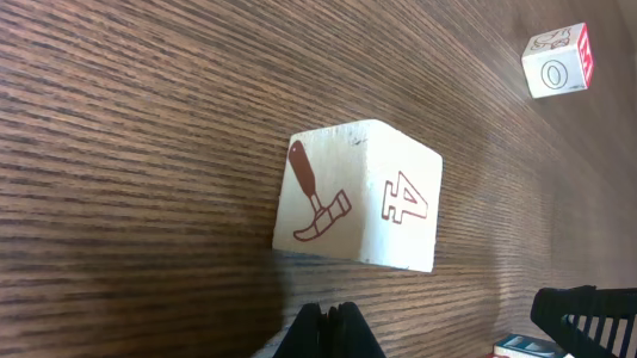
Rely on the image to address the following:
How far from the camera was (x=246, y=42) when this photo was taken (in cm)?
9.7

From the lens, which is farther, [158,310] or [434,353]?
[434,353]

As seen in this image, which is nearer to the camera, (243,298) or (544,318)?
(243,298)

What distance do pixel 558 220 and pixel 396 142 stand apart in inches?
9.83

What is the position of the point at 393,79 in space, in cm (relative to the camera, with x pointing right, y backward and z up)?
(2.7, -13.9, 3.6)

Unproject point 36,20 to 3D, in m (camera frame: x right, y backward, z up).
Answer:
(-0.048, -0.068, 0.027)

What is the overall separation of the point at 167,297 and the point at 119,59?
49mm

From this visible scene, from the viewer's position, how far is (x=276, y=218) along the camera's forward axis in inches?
3.95

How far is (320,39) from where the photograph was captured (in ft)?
0.375

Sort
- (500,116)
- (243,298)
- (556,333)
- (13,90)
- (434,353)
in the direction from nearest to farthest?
(13,90), (243,298), (434,353), (556,333), (500,116)

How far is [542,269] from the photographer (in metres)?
0.246

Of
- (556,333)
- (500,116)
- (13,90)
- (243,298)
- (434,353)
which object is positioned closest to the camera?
(13,90)

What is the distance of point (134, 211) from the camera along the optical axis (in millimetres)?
77

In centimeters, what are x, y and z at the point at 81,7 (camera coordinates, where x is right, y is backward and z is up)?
(-4.3, -7.2, 3.1)

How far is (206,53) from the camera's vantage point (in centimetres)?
8.9

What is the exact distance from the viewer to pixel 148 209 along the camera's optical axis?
3.10 inches

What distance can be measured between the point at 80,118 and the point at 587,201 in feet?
1.300

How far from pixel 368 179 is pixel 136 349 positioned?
5.7 centimetres

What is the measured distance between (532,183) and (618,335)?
0.330ft

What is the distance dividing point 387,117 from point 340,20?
1.39 inches

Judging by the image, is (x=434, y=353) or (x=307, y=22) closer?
(x=307, y=22)

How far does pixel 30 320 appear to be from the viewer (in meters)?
0.065

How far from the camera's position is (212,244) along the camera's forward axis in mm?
88
